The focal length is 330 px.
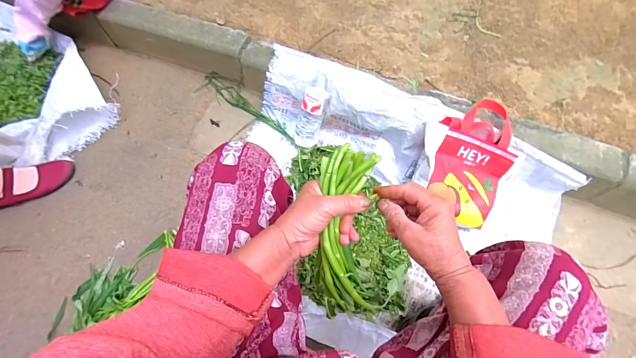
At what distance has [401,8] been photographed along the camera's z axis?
1.038m

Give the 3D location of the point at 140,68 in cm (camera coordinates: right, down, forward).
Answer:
(-55.1, -34.4, 101.5)

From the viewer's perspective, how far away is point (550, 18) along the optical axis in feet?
3.395

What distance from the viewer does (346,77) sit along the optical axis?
832 millimetres

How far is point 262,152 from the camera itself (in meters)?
0.439

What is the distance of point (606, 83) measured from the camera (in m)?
0.944

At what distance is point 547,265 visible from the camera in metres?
0.367

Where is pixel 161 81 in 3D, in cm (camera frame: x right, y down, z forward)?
(-47.9, -29.9, 99.7)

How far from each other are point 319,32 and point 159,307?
895 millimetres

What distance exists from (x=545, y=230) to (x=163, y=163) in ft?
3.283

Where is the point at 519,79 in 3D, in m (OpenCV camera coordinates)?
(0.578, -0.285, 0.935)

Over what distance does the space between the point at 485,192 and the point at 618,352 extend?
440 mm

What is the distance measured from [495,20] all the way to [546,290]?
0.962 m

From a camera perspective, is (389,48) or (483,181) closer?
(483,181)

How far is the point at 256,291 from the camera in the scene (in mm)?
340

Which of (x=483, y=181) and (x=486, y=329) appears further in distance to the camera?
(x=483, y=181)

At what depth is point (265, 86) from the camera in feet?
2.937

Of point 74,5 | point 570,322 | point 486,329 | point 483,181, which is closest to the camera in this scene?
point 486,329

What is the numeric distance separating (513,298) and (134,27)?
3.506 ft

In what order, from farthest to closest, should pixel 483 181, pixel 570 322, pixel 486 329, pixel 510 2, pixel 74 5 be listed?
pixel 510 2, pixel 74 5, pixel 483 181, pixel 570 322, pixel 486 329

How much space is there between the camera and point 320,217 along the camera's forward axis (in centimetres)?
35.7

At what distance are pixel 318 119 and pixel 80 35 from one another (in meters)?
0.790
